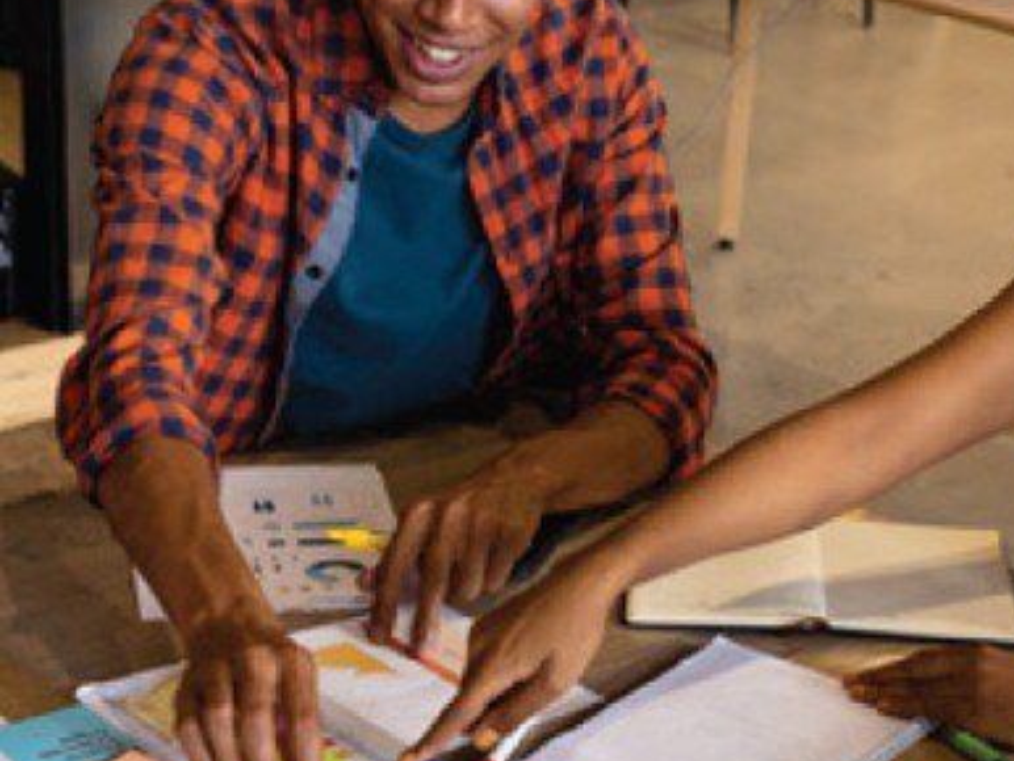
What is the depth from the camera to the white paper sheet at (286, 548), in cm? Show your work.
Opposite edges: (136, 572), (375, 564)
Real size across the line of sight: about 17.3 cm
Size in pixels = sqrt((375 - 136)^2 + (572 - 564)^2) = 239 px
Focal length: about 2530 px
Depth = focal length * real size / size in pixels = 2530 * 17.3 / 239 = 183.1 cm
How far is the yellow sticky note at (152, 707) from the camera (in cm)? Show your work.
Opposite edges: (168, 672), (167, 737)
Real size across the line of sight: about 4.0 cm
Size in pixels = sqrt((168 - 167)^2 + (737 - 672)^2) = 65 px
Depth = focal length * real size / size in pixels = 2530 * 4.0 / 65 = 155.7 cm
